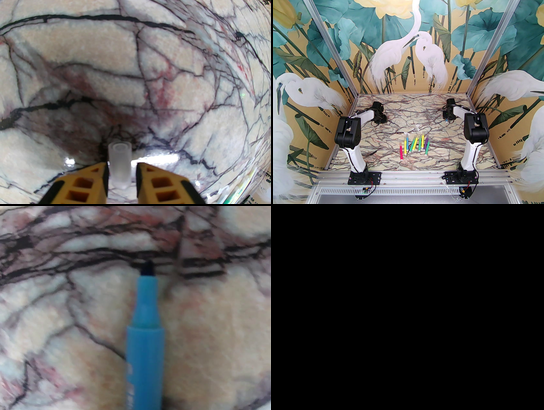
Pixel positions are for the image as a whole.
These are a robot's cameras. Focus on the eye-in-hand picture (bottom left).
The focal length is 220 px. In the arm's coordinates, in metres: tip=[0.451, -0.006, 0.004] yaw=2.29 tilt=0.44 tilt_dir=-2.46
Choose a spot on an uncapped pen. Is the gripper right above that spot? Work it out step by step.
Uncapped pen: at (144, 359)
Going straight down, the gripper lands at: (151, 408)
Gap right in the image ≈ -0.003 m
Gap up in the image ≈ 0.027 m
Image right, in the arm's axes = (cos(yaw), sin(yaw)) = (cos(2.29), sin(2.29)) = (-0.659, 0.752)
Image up, in the arm's axes = (-sin(yaw), cos(yaw)) = (-0.752, -0.659)
Move = gap right · image right + gap up · image up = -0.003 · (-0.659, 0.752) + 0.027 · (-0.752, -0.659) = (-0.018, -0.020) m
Goal = tip + move = (0.451, -0.006) + (-0.018, -0.020) = (0.433, -0.026) m
Length of the move = √((-0.018)² + (-0.020)²) = 0.027 m
Lined up (within 0.02 m)? 0.027 ≥ 0.02, so no
